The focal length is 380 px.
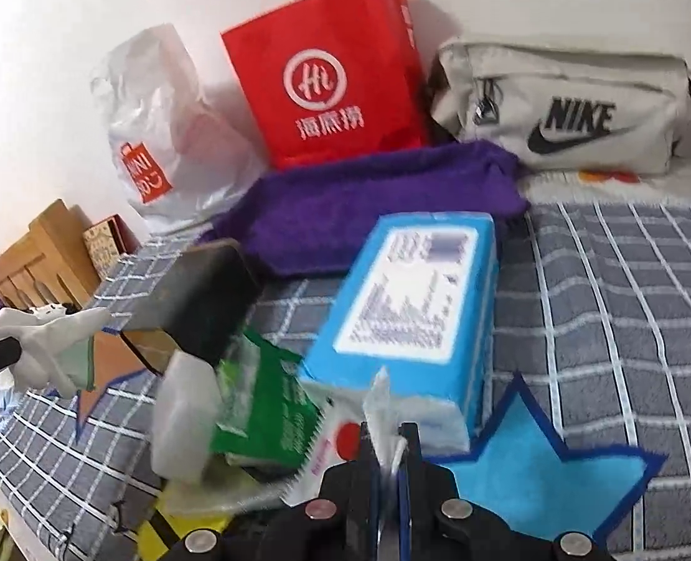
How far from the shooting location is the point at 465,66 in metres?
0.409

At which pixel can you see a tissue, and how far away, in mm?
(384, 403), 111 mm

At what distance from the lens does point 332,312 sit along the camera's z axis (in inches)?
9.10

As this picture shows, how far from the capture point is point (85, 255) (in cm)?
91.2

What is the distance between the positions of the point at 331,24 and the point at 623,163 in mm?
398

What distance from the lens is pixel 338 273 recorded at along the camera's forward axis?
1.185ft

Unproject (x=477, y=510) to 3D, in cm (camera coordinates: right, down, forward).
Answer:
(2.8, 4.9, 6.8)

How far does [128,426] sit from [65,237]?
0.853 m

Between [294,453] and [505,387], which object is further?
[505,387]

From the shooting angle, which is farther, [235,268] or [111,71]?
[111,71]

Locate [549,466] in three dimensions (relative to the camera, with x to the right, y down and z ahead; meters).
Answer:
(0.107, 0.096, 0.164)

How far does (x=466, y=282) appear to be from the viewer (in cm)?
21.5

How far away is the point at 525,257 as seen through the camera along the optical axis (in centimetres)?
30.6

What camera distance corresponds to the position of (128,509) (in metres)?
0.217

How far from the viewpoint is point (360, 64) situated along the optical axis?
0.430 meters

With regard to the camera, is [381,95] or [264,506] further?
[381,95]

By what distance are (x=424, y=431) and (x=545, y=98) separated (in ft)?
1.301

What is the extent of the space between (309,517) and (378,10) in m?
0.490

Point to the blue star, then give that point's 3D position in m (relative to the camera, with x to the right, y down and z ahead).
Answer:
[530,472], at (0.096, 0.099, 0.166)
